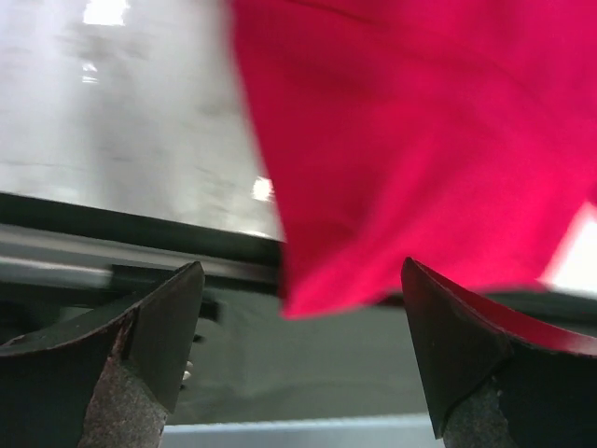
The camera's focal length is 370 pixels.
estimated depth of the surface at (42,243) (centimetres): 13.7
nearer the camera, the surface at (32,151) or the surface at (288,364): surface at (32,151)
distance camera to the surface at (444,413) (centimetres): 10.6
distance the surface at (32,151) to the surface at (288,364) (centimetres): 16.5
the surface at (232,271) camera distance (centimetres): 17.1
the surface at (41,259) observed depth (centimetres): 14.0
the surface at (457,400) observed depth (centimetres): 9.7
